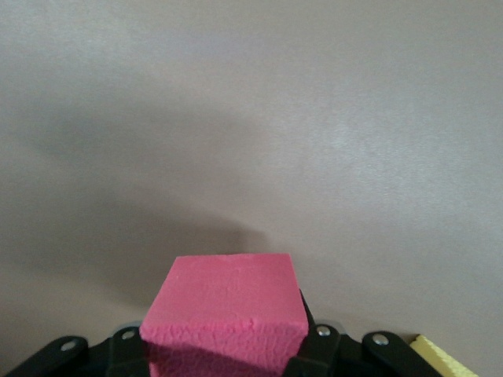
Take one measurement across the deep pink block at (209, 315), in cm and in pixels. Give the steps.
True span ≈ 5.8 cm
Endpoints: (146, 315), (306, 315)
Span in pixels = 306 − 146 = 160 px
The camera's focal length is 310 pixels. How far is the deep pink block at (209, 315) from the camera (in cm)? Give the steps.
Distance = focal length × true span / span in pixels = 310 × 5.8 / 160 = 11.2 cm
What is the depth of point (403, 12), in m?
0.179
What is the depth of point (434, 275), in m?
0.210
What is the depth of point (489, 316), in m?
0.218
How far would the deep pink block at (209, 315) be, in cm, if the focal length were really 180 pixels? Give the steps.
Distance = focal length × true span / span in pixels = 180 × 5.8 / 160 = 6.5 cm
